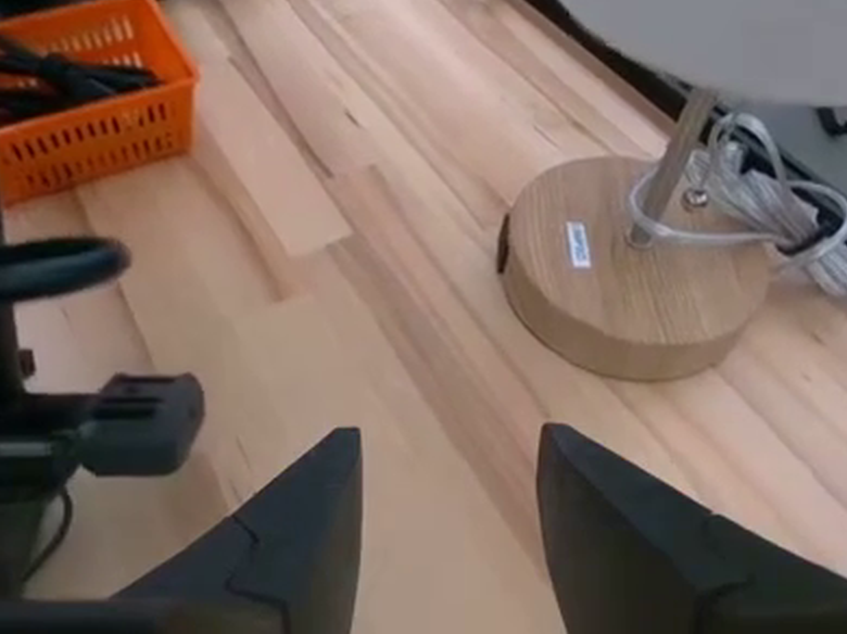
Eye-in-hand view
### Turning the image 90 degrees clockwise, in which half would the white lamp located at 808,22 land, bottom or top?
Bottom.

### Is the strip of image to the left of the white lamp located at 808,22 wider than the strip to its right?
Yes.

